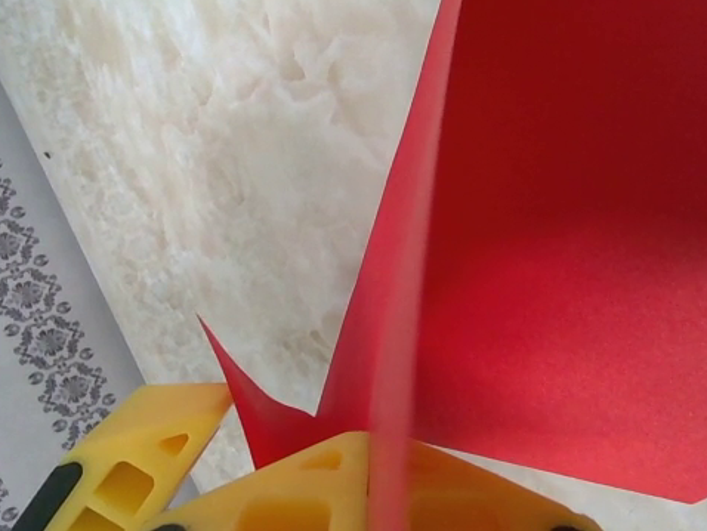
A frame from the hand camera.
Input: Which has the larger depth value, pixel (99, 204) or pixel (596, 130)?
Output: pixel (99, 204)
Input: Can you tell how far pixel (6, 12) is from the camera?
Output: 470 millimetres
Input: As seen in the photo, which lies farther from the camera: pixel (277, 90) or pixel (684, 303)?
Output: pixel (277, 90)
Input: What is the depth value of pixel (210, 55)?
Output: 222 millimetres
